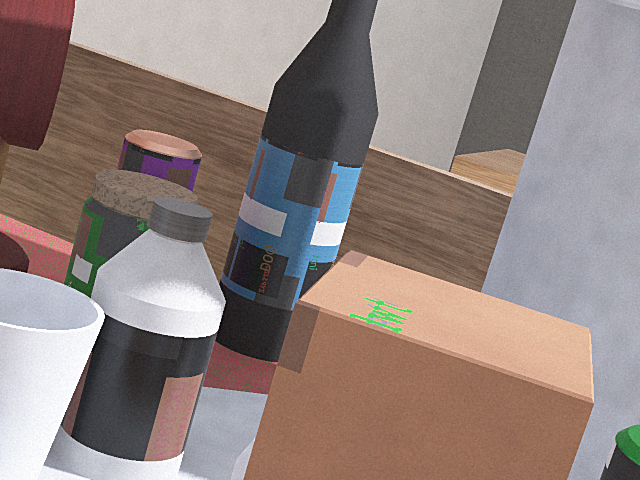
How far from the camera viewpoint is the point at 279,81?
85.3 centimetres

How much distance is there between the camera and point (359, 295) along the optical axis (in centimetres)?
30.8

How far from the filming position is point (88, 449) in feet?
1.981

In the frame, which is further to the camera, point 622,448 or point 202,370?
point 202,370

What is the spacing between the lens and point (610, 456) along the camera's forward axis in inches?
20.67

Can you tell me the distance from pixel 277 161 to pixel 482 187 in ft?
0.811

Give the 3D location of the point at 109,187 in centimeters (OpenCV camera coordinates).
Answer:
(-12.6, -3.1, 73.4)

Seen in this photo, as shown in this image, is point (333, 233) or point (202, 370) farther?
point (333, 233)

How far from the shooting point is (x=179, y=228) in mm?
595

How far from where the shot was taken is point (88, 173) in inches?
46.25

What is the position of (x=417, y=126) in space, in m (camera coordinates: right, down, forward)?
(0.352, -0.409, 4.434)

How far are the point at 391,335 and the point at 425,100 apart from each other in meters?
4.177

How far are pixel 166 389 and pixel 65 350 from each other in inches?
2.79

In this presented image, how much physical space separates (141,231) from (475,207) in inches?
15.09

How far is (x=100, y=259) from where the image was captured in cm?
73.7

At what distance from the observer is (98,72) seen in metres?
1.159

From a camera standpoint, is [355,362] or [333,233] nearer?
[355,362]

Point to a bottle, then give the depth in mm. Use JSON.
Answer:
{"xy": [146, 352], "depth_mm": 590}
